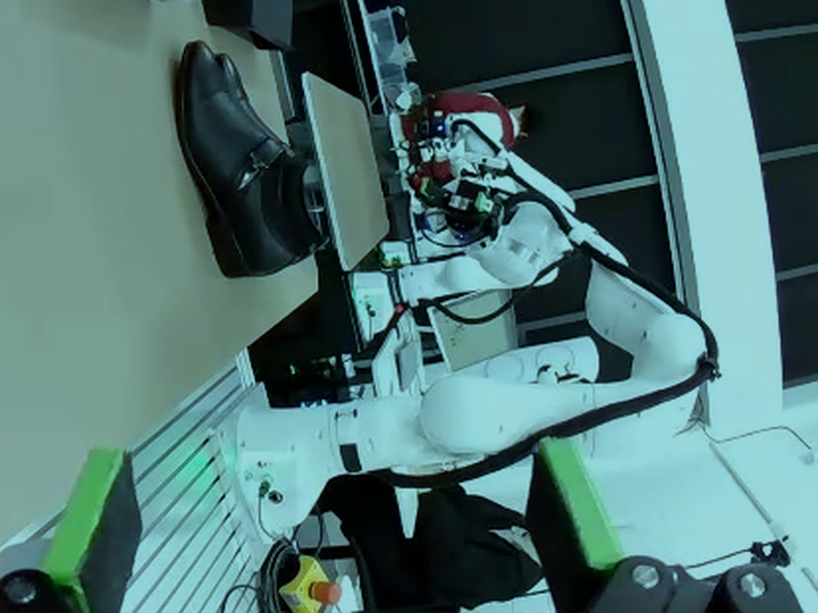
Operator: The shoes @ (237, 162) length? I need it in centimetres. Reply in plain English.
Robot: It measures roughly 26.5 cm.
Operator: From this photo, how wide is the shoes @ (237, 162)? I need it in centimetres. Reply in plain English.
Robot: Something like 10.8 cm.
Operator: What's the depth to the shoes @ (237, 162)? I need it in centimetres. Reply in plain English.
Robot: The camera is 75.4 cm from the shoes @ (237, 162).
